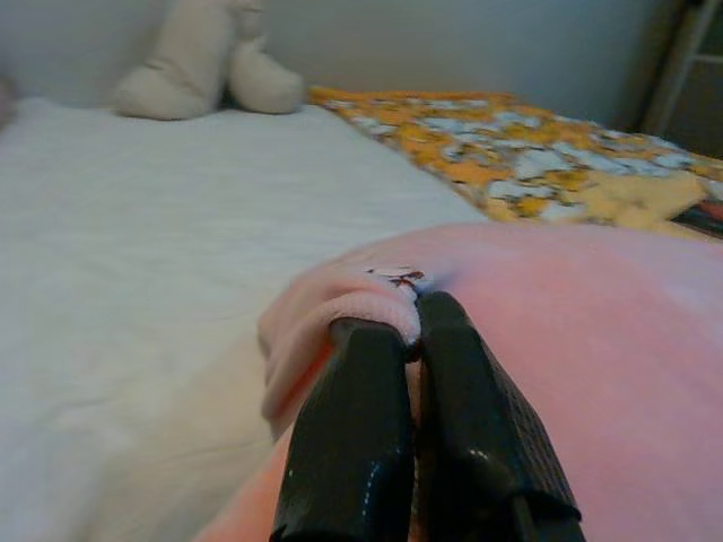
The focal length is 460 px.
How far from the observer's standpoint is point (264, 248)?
1.911 ft

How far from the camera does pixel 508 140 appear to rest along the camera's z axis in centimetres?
113.5

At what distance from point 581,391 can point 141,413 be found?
0.34 meters

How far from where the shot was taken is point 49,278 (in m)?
0.49

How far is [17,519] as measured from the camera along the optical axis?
0.29 m

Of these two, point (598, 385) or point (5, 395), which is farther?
point (5, 395)

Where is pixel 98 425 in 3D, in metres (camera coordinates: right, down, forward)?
(-0.198, 0.114, 0.337)

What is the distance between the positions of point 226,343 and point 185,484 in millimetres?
130

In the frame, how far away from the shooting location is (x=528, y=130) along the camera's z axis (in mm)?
1244

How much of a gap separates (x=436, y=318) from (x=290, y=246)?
1.705ft

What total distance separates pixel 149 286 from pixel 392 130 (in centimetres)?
78.4

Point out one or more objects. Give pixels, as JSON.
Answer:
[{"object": "cream plush toy", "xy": [209, 62]}]

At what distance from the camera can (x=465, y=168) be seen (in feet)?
2.92

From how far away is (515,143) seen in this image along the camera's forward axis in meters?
1.10

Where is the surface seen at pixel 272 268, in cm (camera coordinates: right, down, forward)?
(-11.1, -0.4, 54.2)

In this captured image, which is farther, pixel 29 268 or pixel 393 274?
pixel 29 268

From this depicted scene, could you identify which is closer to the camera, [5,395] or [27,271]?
[5,395]

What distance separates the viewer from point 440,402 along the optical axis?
0.07m
